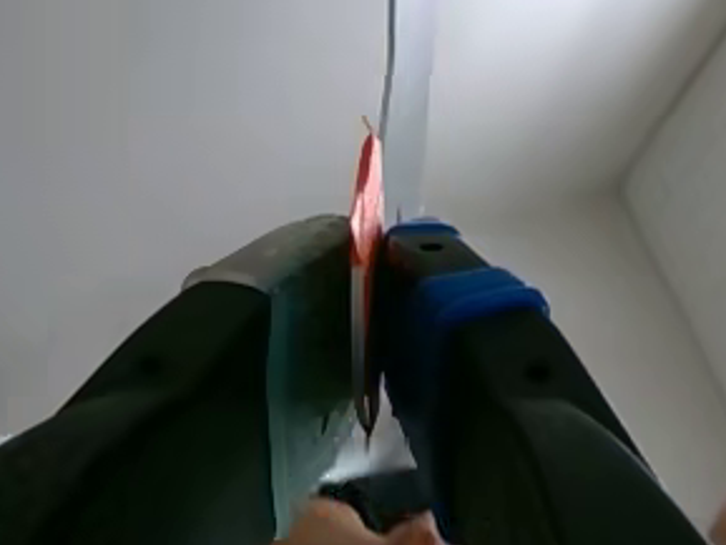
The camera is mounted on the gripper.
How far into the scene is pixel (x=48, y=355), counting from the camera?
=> 103.7 in
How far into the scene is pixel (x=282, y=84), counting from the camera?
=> 71.2 in
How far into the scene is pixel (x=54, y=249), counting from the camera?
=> 83.6 in
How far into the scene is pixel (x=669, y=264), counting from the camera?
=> 109.0 in
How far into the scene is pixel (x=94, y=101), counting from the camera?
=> 66.4 in
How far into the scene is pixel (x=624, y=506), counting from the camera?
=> 2.8 in
